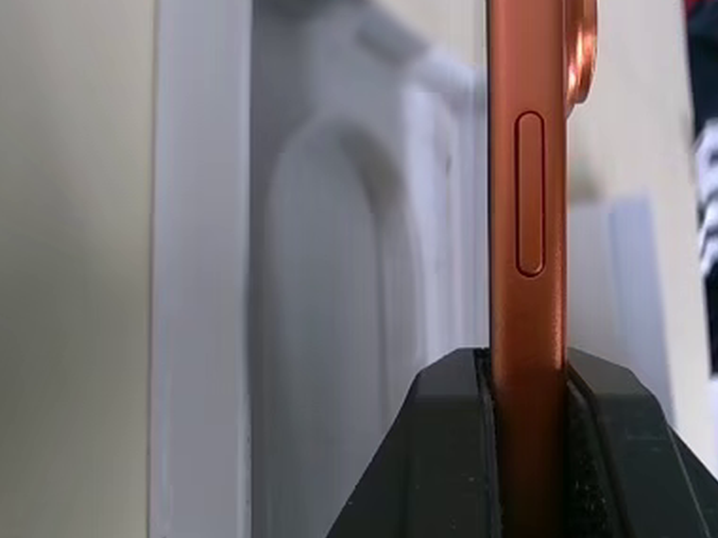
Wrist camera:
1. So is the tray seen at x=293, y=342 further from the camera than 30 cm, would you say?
No
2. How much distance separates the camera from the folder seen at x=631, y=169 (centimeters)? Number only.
Folder not found
